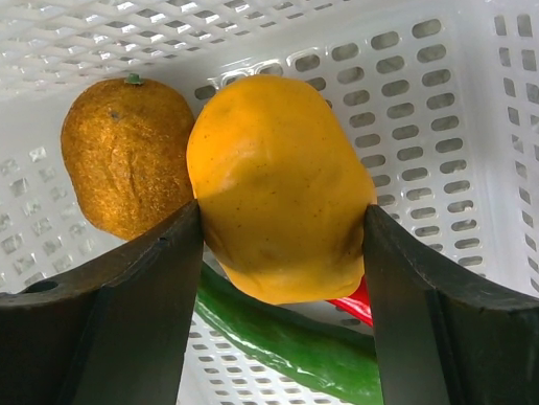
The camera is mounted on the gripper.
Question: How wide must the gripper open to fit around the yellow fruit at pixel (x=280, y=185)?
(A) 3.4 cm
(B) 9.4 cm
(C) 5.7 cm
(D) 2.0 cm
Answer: C

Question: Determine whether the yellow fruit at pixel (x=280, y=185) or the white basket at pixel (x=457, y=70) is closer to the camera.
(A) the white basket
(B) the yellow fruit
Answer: B

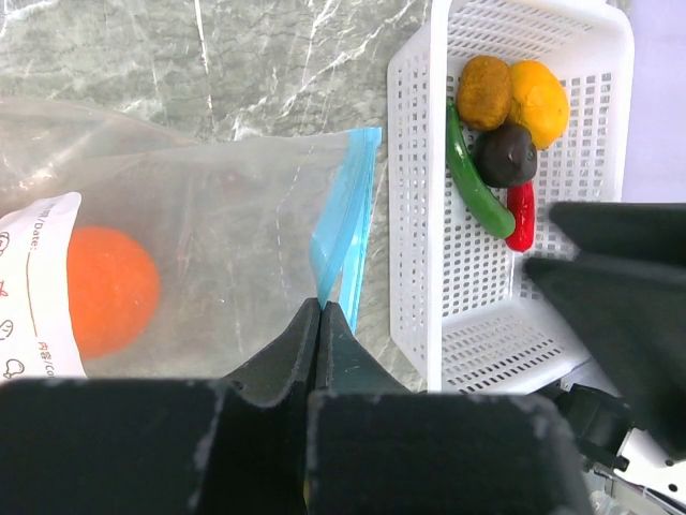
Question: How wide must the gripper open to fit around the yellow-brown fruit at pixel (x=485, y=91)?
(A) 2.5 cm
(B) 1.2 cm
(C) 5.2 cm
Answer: C

